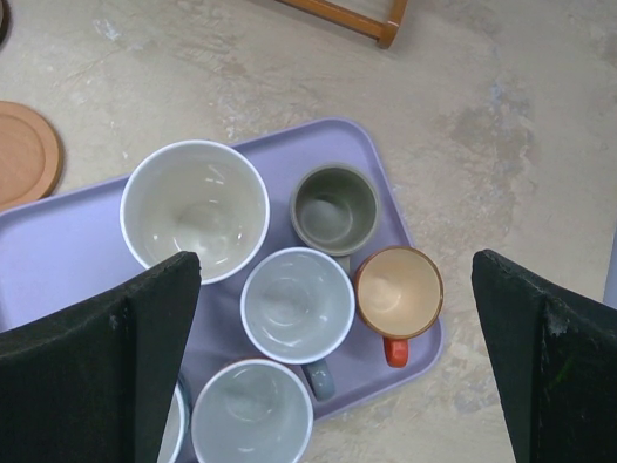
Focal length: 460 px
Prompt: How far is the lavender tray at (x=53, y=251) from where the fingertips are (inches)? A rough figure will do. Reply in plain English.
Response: The distance from the fingertips to the lavender tray at (x=53, y=251) is 11 inches.

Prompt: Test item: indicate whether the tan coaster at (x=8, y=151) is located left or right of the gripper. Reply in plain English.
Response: From the hand's current position, the tan coaster at (x=8, y=151) is to the left.

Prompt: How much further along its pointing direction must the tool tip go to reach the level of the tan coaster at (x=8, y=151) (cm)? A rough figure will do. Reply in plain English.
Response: Along the gripper's pointing direction, the tan coaster at (x=8, y=151) lies ahead of the fingertips by 16 centimeters.

